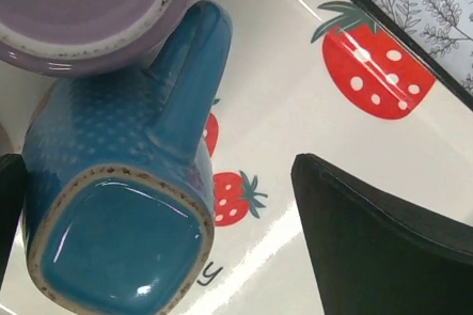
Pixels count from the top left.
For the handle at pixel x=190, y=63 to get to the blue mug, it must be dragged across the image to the left.
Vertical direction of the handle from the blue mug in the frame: up
